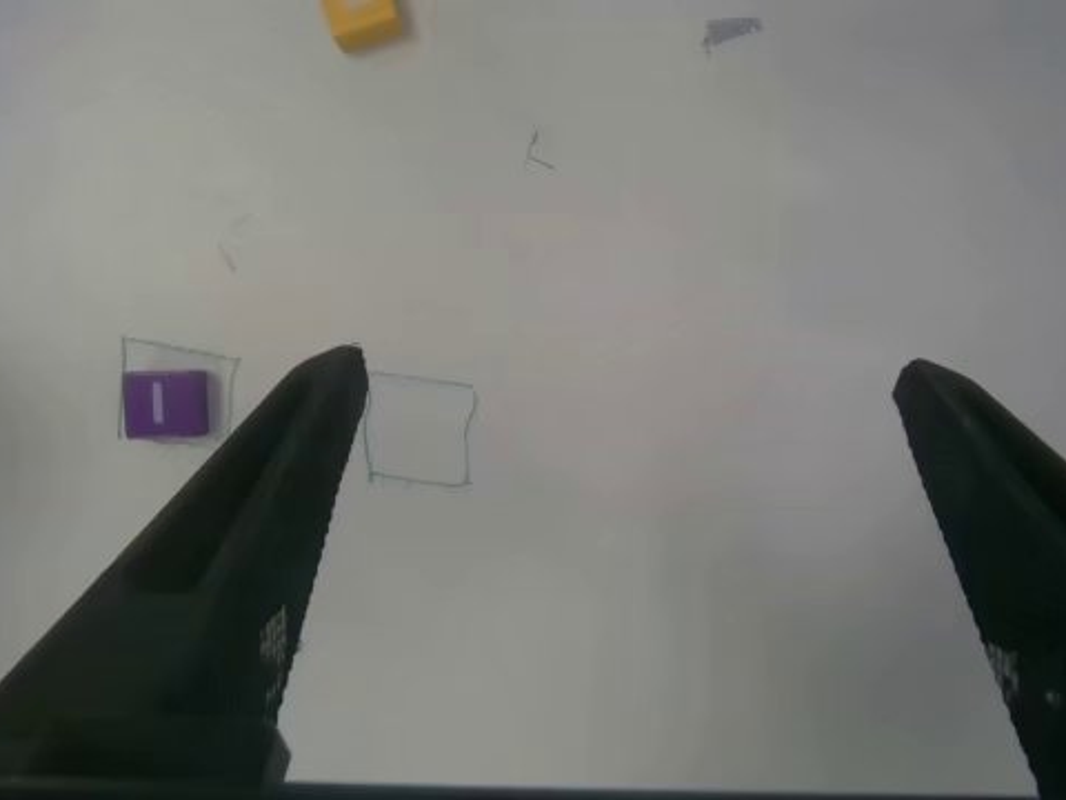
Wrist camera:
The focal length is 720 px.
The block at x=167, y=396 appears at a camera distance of 31 cm.
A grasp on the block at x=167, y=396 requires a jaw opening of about 3 cm.
